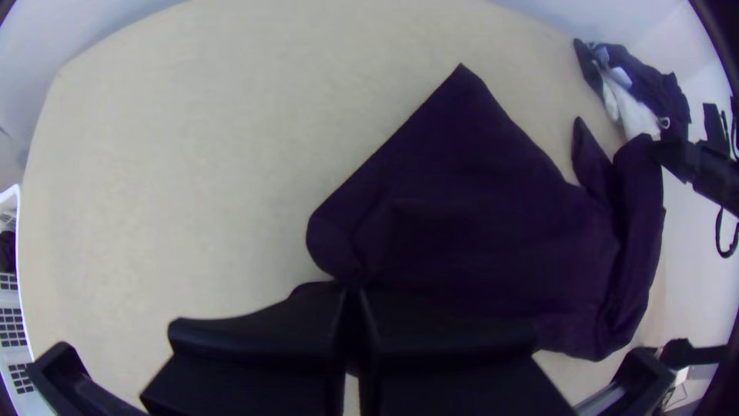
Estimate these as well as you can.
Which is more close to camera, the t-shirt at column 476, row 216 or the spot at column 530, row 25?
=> the t-shirt at column 476, row 216
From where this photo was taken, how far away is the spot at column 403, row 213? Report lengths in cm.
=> 18.6 cm
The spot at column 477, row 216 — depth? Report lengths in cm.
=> 19.9 cm
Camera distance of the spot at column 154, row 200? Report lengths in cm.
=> 17.6 cm
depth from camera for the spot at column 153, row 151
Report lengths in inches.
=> 7.2 in
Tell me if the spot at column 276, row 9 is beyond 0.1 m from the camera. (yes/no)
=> yes
